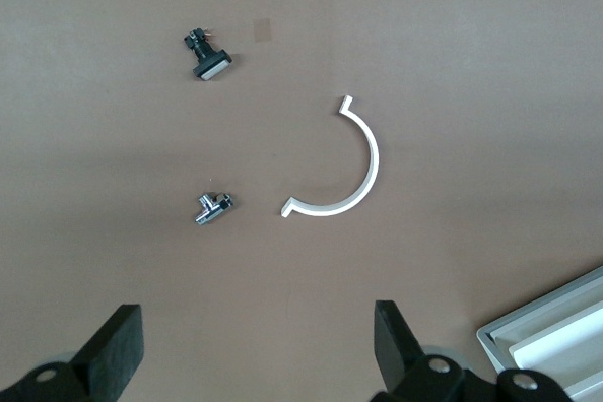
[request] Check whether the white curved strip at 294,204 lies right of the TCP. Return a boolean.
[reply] true
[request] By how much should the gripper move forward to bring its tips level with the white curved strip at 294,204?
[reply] approx. 40.7 centimetres
